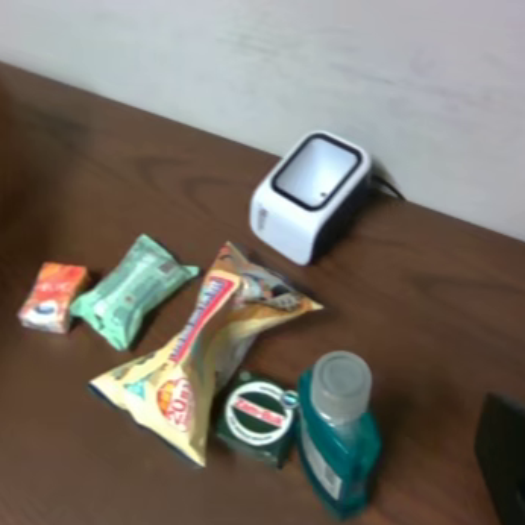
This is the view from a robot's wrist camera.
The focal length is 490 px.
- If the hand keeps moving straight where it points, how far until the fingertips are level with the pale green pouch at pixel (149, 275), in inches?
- It's 15.5in.
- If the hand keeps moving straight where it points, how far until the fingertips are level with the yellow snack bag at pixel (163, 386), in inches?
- It's 9.5in.
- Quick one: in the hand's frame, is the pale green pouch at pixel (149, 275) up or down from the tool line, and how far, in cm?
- Shift 14.6cm down.
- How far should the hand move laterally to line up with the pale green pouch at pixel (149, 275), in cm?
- About 6.7cm left.
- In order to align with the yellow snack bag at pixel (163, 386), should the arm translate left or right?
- Left, no doubt.
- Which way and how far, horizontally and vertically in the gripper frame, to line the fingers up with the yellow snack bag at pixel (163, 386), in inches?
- Shift 1.5in left and 6.7in down.
